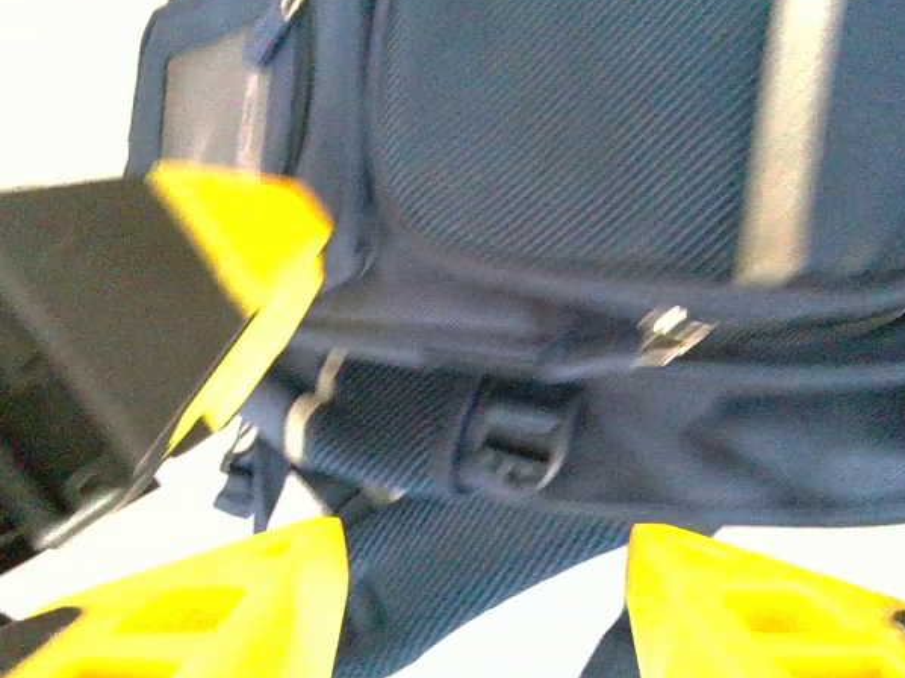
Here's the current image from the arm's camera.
What's the left-right separation from the fingertips to the plastic buckle at 512,450?
Answer: Right by 8 mm.
From the wrist camera view, how far is the zipper at 274,26 from the fingertips?
Answer: 202 mm.
Along the gripper's forward direction, how far do the fingertips have left to the plastic buckle at 512,450?
Answer: 93 mm.
What's the along-axis gap between the gripper tips and the backpack at 646,197?
Answer: 57 mm.
is the backpack at 646,197 left of the jaws
Answer: No.
Homework: in the wrist camera image, how far above or below the gripper axis is the backpack at 646,197?
Answer: Up by 43 mm.
